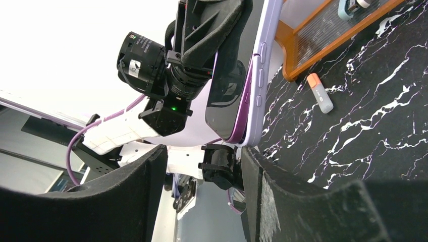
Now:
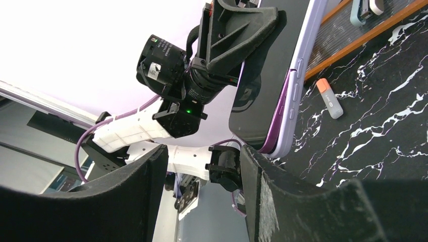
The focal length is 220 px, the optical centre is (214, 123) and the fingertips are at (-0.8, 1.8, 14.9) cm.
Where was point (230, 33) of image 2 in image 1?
[202, 24]
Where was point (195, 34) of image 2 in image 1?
[172, 28]
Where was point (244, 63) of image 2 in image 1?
[217, 54]
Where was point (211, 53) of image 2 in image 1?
[185, 45]
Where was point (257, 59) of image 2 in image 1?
[230, 49]
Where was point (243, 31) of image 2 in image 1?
[214, 21]
